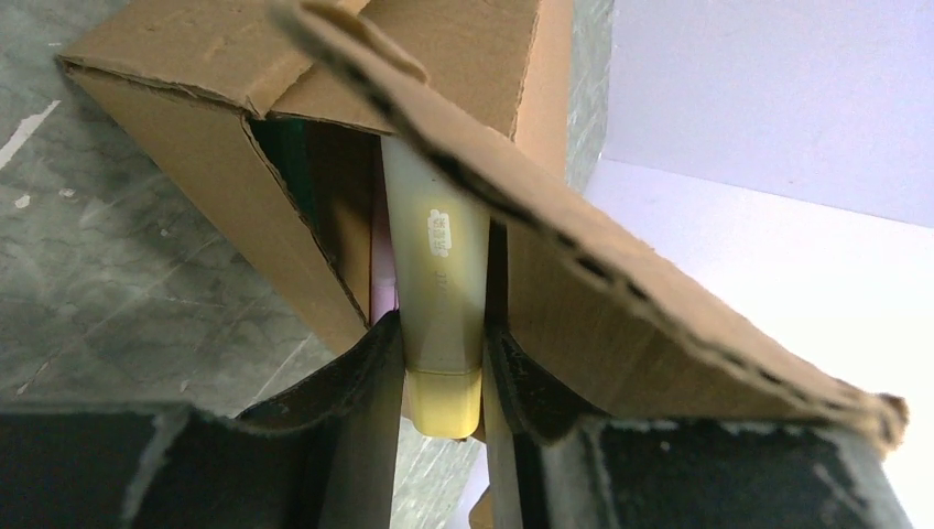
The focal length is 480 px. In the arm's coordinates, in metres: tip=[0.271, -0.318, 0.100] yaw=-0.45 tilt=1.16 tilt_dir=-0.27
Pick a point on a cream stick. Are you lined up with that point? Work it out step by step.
Cream stick: pixel (441, 276)
Where the gripper would land if lowered straight down: (271, 261)
Gap right in the image ~ -0.014 m, ignoring height (the point only appears right of the landing spot because of the viewpoint)
Gap up in the image ~ 0.033 m, ignoring height (the point only appears below the landing spot because of the viewpoint)
Image right, in the arm's axes = (cos(yaw), sin(yaw)) = (cos(-0.45), sin(-0.45)) = (0.900, -0.435)
Image up, in the arm's axes = (-sin(yaw), cos(yaw)) = (0.435, 0.900)
Move = gap right * image right + gap up * image up = -0.014 * (0.900, -0.435) + 0.033 * (0.435, 0.900) = (0.002, 0.036) m
Goal = tip + move = (0.271, -0.318) + (0.002, 0.036) = (0.273, -0.282) m
Distance to move = sqrt(0.002**2 + 0.036**2) = 0.036 m
Lined up (within 0.02 m)? 0.036 >= 0.02, so no
